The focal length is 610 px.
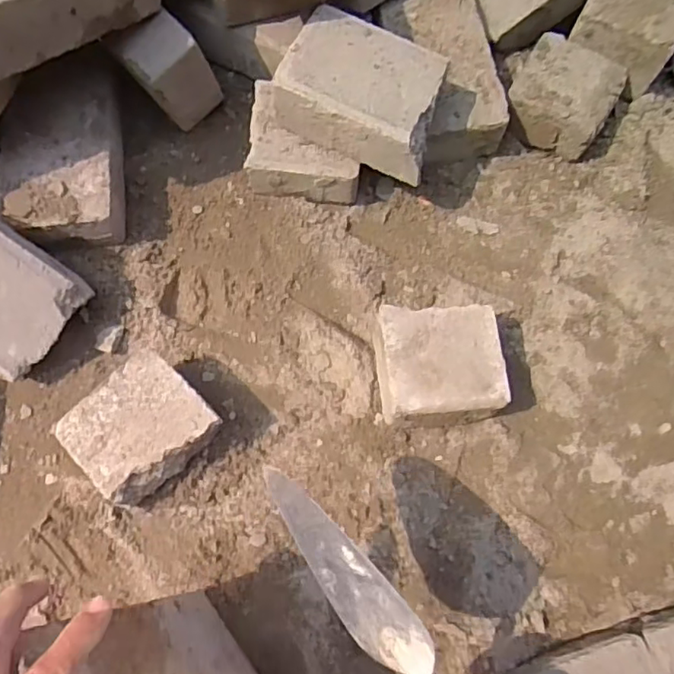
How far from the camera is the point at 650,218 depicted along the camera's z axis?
2.161ft

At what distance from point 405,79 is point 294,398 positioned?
12.34 inches

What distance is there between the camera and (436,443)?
1.870 feet

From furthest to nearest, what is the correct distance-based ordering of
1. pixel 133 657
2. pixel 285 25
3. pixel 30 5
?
1. pixel 285 25
2. pixel 30 5
3. pixel 133 657

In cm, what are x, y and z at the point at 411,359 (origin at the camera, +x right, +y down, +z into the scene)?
(6.5, 2.0, 53.0)

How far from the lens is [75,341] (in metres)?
0.586

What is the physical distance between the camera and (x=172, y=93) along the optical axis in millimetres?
600

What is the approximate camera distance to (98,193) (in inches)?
22.93

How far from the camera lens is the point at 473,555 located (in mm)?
529

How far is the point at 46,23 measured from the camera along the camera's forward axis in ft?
1.601

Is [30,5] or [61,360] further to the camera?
[61,360]

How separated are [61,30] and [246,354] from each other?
316 millimetres

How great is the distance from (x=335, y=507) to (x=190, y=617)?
0.490ft

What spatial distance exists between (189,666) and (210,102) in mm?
537

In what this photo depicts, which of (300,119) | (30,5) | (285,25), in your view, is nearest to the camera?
(30,5)

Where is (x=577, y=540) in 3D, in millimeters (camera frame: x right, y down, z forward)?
(212, 179, 535)

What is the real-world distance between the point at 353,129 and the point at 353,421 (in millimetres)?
269

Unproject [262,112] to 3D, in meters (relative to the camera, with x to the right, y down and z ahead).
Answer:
(-0.076, -0.227, 0.612)

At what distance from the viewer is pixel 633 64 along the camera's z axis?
2.124ft

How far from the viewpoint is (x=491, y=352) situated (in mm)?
538

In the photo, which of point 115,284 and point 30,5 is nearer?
point 30,5

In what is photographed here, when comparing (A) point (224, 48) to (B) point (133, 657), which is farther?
(A) point (224, 48)

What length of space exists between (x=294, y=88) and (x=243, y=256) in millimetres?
172
